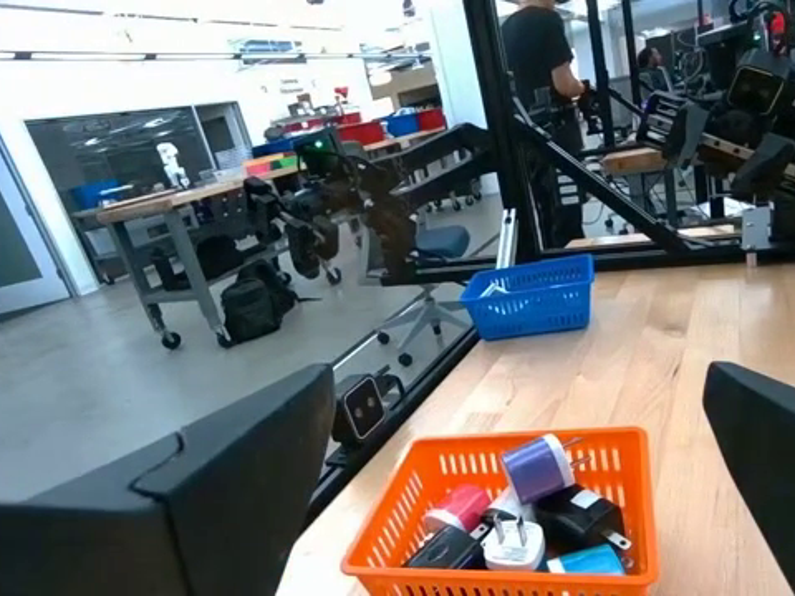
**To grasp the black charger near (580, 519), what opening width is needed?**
4.5 centimeters.

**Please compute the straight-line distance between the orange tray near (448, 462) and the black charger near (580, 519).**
9.5 centimeters.

